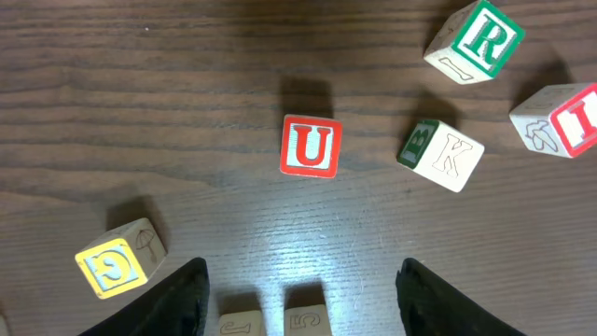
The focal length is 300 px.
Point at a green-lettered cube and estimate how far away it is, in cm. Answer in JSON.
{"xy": [479, 36], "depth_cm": 15.0}
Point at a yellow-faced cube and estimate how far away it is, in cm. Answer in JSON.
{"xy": [118, 260], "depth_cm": 16.5}
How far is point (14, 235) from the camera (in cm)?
19.1
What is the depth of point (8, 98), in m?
0.174
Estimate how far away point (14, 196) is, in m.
0.186
